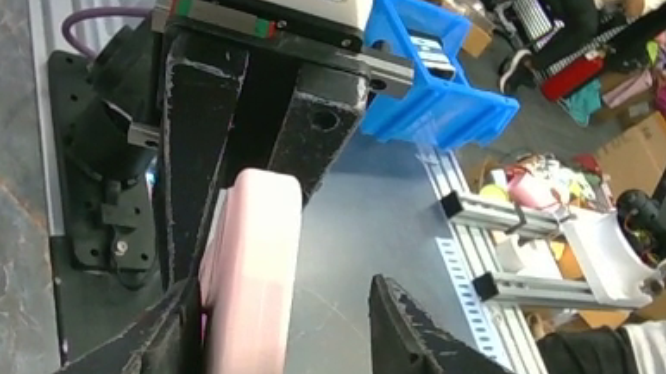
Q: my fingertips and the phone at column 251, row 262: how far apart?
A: Roughly 34 mm.
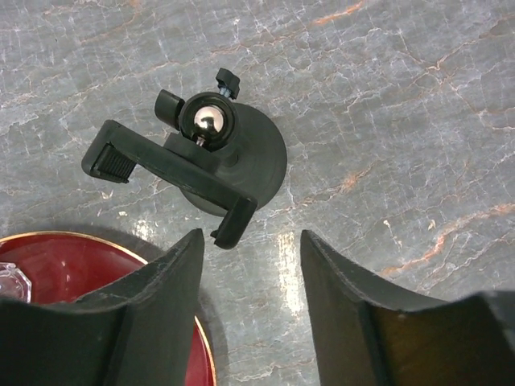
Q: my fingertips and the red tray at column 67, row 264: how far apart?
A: Roughly 249 mm.
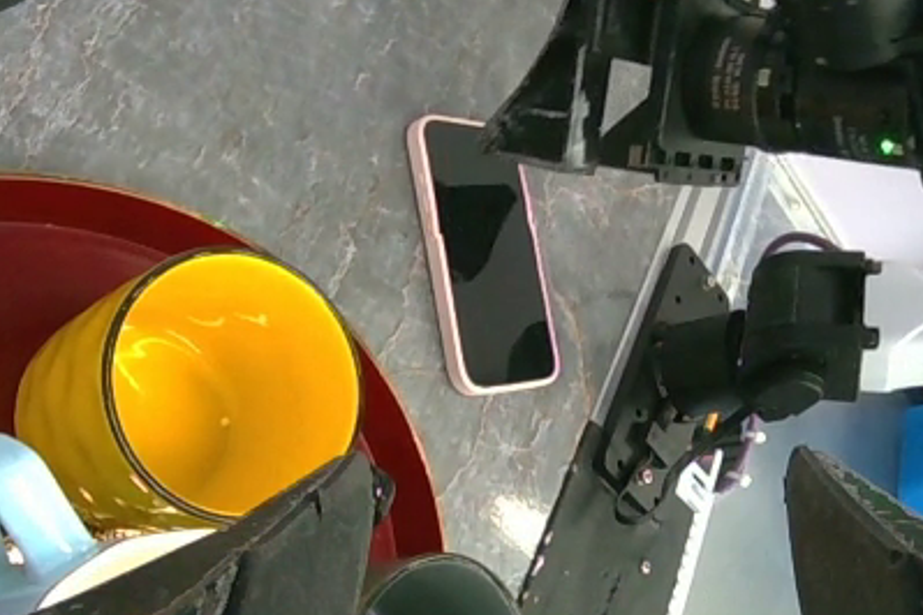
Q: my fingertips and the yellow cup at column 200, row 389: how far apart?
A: Roughly 251 mm.
